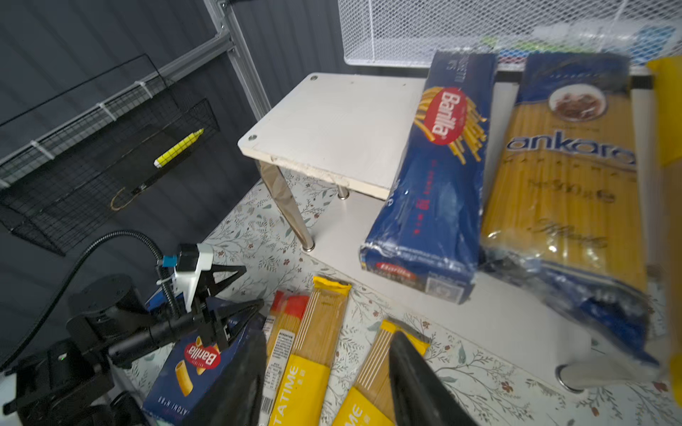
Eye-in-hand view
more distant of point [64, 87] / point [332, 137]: point [64, 87]
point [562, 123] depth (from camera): 0.20 meters
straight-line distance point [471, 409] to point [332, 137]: 0.45 meters
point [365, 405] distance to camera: 0.38 meters
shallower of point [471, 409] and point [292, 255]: point [471, 409]
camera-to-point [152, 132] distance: 0.54 meters
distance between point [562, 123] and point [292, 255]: 0.55 meters
